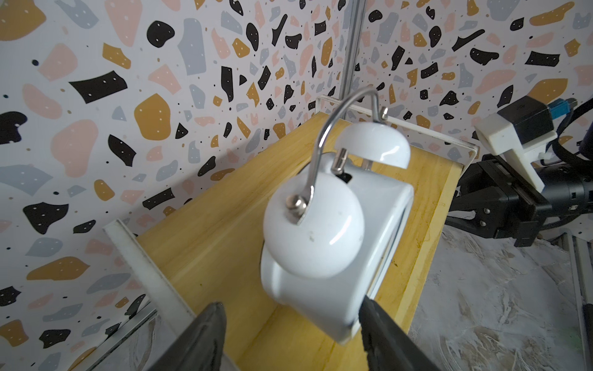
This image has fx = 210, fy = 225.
**Where do I need to move, side to side and up and down, to be pointing at the white twin-bell alarm clock at (321, 240)? [centimetres] Use signs: + is right and down.**
0.8, -4.8

